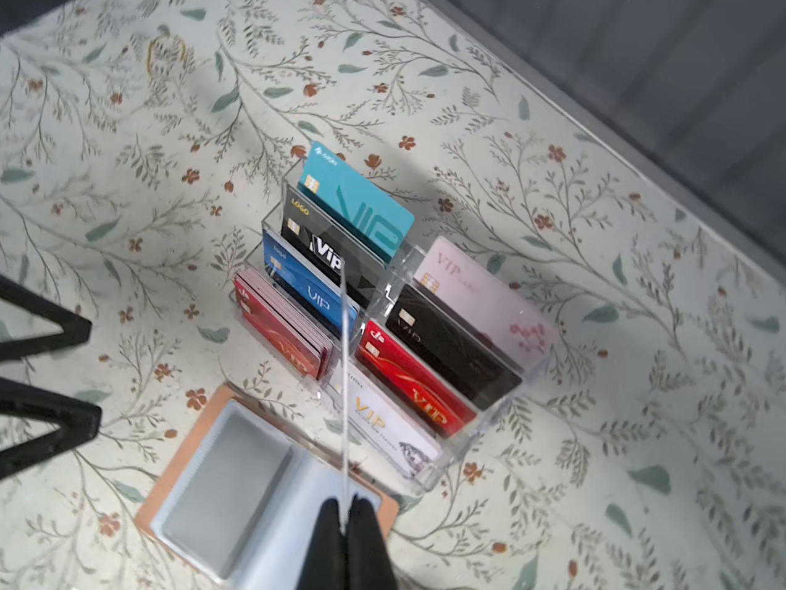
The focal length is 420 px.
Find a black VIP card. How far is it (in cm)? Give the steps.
Location: (422, 324)
Edges: (395, 303), (503, 395)
Apparent size = sqrt((503 - 395)**2 + (395 - 303)**2) = 142 px
True size ~ 8.6 cm
Distance = focal length * true size / apparent size = 420 * 8.6 / 142 = 25.4 cm
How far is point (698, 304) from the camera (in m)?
0.353
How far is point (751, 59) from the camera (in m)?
0.324
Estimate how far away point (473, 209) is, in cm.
38.7
